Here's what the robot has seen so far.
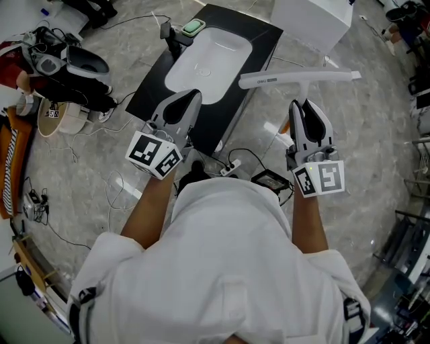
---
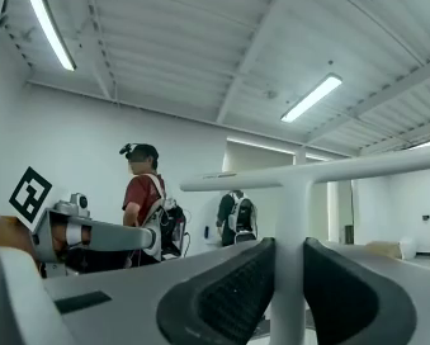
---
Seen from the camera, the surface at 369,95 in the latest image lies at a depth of 2.0 metres.
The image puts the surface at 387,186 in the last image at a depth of 3.8 metres.
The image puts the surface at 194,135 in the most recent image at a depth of 3.6 metres.
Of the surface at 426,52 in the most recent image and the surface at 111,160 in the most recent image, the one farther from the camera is the surface at 111,160 in the most recent image.
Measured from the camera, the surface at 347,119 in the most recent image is 2.6 metres away.
